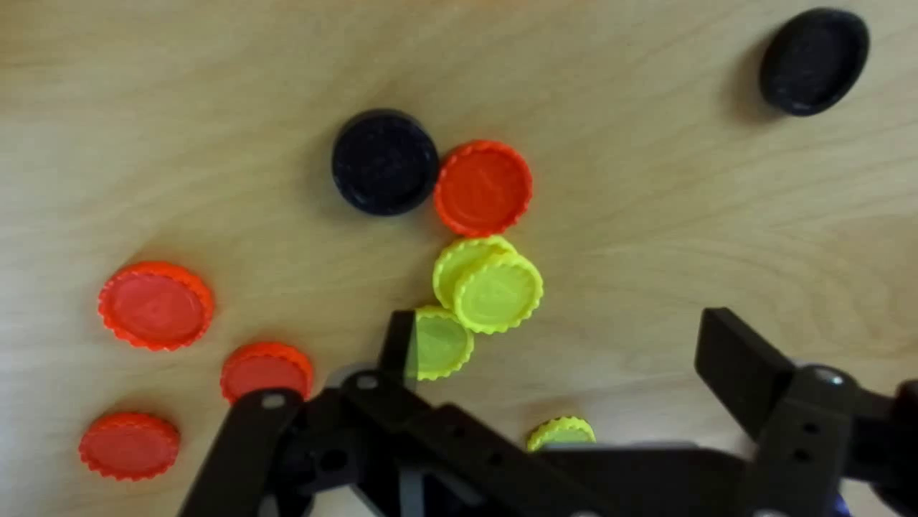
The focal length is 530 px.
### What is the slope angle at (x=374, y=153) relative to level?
2 degrees

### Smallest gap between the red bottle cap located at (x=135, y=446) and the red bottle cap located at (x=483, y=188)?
13.1 cm

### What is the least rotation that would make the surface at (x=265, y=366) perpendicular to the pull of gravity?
6 degrees

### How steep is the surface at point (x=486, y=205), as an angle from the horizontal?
2 degrees

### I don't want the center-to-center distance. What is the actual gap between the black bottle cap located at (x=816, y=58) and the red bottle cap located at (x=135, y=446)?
24.0 cm

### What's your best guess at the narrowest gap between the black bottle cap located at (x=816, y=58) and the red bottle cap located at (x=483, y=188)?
7.9 cm

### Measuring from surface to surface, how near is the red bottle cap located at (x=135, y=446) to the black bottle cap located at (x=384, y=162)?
11.7 cm

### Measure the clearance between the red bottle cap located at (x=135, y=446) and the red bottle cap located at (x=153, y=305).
3.6 cm

